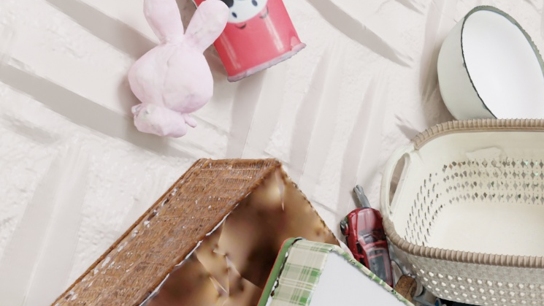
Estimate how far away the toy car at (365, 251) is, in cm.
67.2
